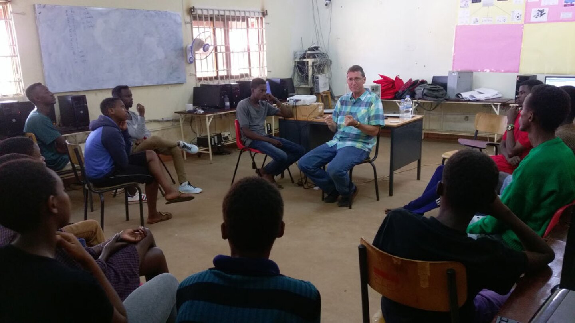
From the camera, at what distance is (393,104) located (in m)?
7.28

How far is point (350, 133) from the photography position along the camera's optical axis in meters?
4.04

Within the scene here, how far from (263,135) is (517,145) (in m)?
2.41

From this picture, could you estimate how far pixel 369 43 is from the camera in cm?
751

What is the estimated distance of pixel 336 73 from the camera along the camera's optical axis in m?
8.00

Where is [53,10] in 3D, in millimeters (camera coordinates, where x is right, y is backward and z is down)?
(-2600, -4707, -1681)

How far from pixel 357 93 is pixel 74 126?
10.2 ft

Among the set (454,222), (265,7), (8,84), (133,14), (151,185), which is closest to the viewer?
(454,222)

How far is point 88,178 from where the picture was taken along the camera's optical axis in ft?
11.2

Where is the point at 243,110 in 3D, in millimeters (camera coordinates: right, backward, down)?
(-463, -4445, -535)

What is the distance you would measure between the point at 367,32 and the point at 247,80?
2.33 m

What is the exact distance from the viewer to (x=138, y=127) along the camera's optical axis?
4590mm

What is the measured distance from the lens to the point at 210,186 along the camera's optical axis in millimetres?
4762

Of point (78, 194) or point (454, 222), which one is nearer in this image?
point (454, 222)

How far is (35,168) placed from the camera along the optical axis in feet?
3.75

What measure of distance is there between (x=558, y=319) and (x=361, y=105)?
310cm

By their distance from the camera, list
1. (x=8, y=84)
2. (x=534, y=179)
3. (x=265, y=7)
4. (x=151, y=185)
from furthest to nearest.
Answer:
(x=265, y=7) → (x=8, y=84) → (x=151, y=185) → (x=534, y=179)

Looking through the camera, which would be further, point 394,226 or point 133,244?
point 133,244

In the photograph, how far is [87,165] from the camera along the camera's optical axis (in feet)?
11.2

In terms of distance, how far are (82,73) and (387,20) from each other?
491 cm

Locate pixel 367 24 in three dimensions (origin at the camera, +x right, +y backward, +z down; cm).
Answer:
(141, -746, -241)

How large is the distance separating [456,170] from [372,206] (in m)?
2.65
